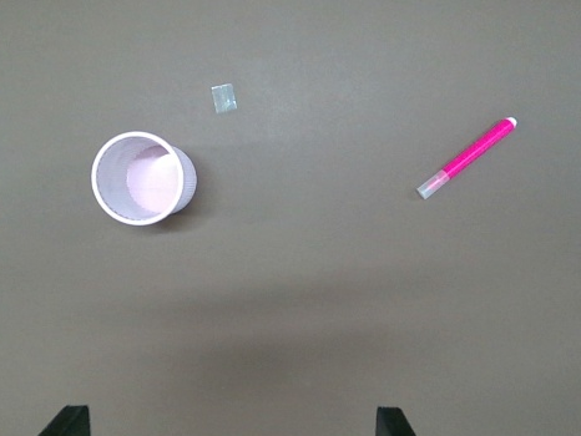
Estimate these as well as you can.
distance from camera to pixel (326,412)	58 centimetres
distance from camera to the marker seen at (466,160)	56 centimetres
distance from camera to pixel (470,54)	55 centimetres
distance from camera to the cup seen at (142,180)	55 centimetres
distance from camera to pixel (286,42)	55 centimetres
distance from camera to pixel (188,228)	56 centimetres
